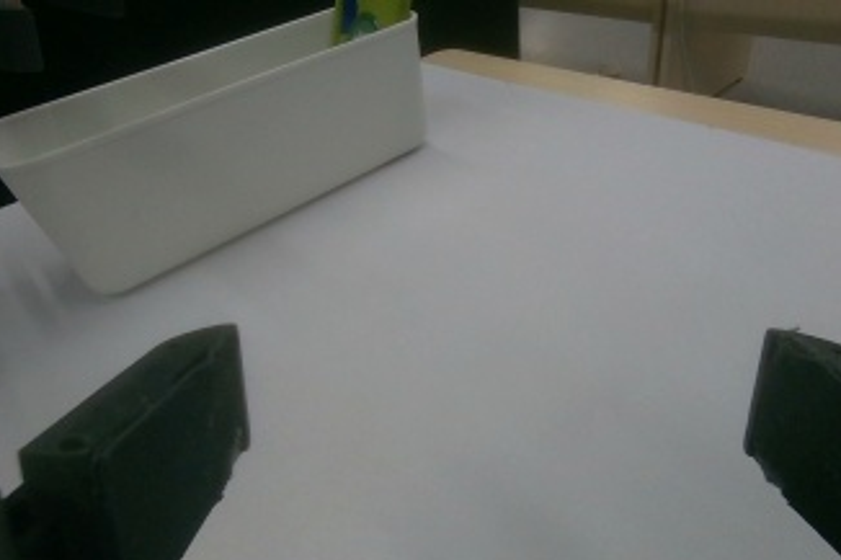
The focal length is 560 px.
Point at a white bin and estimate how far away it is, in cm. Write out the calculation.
Pixel: (168, 158)
Edges: (31, 215), (420, 85)
Apparent size = √((420 - 31)² + (215 - 85)²) = 410 px
Real size ≈ 25.6 cm
Depth = focal length × real size / apparent size = 560 × 25.6 / 410 = 35.0 cm
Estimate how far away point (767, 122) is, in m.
0.440
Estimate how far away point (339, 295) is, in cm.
31.7
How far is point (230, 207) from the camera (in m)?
0.360
